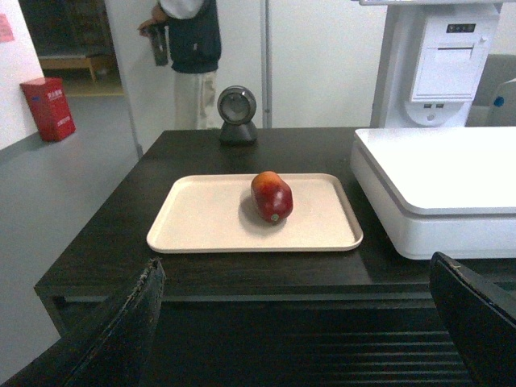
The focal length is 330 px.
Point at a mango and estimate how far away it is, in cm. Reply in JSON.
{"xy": [272, 196], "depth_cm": 47.4}
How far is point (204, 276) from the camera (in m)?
0.41
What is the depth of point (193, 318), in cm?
40.6
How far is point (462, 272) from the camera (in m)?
0.09
